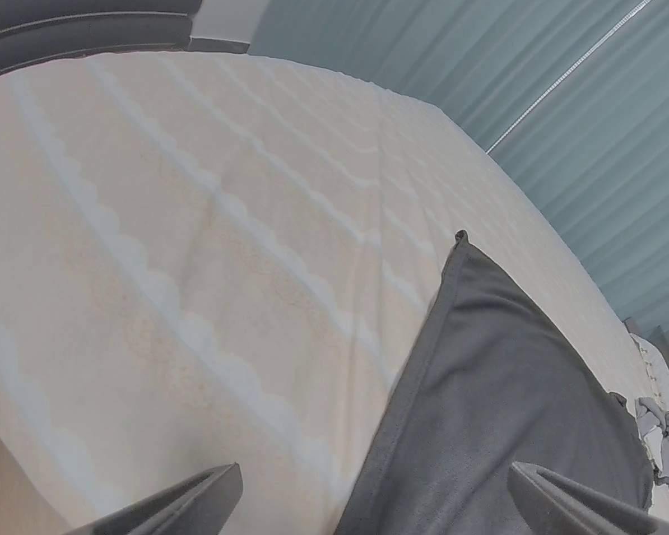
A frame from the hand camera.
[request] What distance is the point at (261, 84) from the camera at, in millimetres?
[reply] 362 millimetres
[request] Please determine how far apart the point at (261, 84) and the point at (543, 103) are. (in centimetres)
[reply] 141.9 centimetres
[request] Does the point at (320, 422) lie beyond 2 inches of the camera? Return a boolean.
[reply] true
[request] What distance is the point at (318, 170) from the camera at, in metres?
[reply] 0.282 metres
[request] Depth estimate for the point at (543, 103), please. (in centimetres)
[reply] 111.9 centimetres
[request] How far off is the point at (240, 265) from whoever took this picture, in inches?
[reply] 6.6 inches
